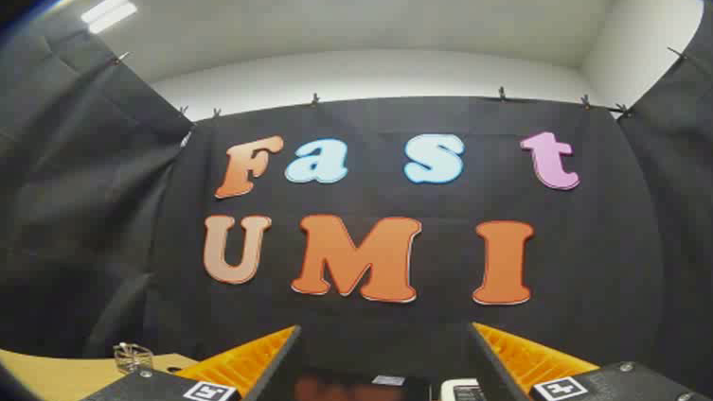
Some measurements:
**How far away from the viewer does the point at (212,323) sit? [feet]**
About 3.0 feet.

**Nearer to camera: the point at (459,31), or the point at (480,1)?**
The point at (480,1).

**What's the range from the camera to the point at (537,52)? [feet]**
About 5.4 feet.

